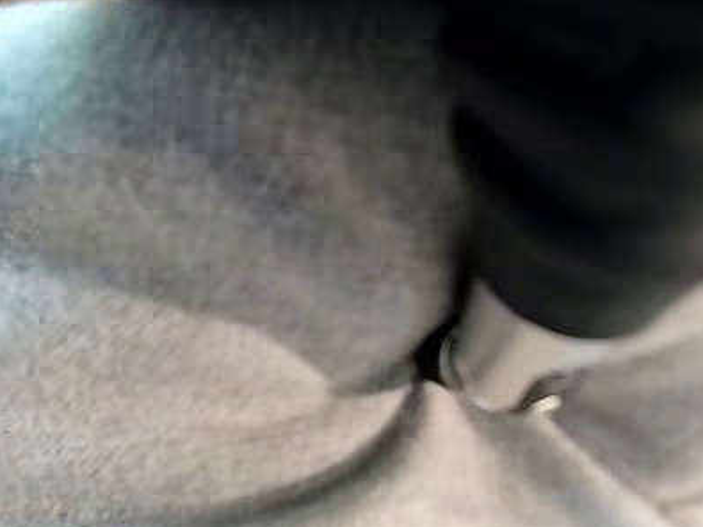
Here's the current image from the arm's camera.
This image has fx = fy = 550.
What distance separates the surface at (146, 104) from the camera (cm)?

8.4 cm

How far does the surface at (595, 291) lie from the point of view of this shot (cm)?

7.2 cm

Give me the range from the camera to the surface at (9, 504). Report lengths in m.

0.080 m

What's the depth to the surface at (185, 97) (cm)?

8.3 cm

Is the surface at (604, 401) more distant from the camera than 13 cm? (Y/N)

N

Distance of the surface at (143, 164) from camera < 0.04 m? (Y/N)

N

